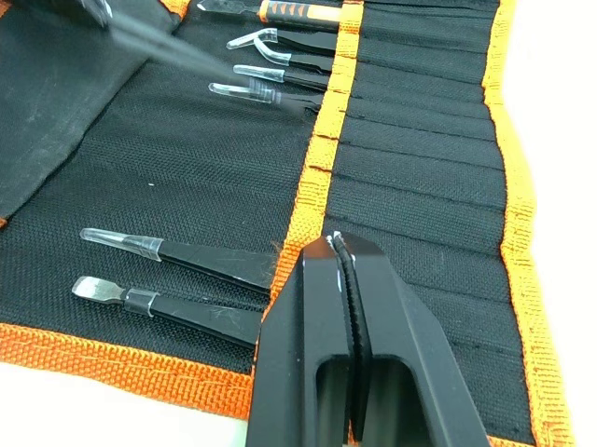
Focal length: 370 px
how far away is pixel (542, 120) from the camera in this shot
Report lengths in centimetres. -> approximately 14.3 centimetres
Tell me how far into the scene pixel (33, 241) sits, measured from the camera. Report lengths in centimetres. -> approximately 11.5 centimetres
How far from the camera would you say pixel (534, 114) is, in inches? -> approximately 5.7 inches
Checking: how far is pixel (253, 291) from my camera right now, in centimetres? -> approximately 10.7 centimetres
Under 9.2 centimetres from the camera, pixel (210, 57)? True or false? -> false
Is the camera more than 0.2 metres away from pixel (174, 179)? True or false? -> false
